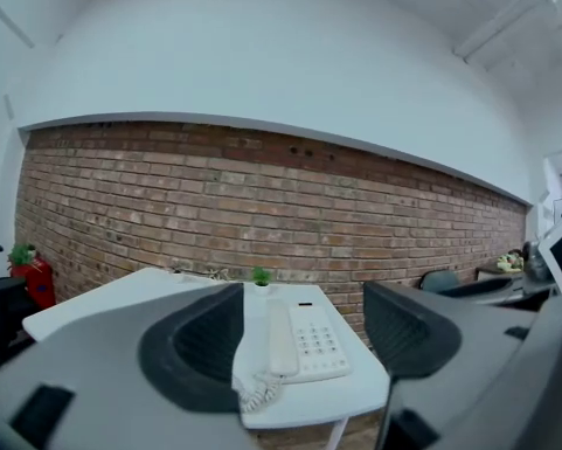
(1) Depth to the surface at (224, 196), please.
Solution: It's about 0.754m away.
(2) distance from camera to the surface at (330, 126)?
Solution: The depth is 0.636m.
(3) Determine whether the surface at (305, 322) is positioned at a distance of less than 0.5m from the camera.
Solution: yes
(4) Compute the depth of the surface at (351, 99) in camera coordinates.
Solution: It's 0.638m away.
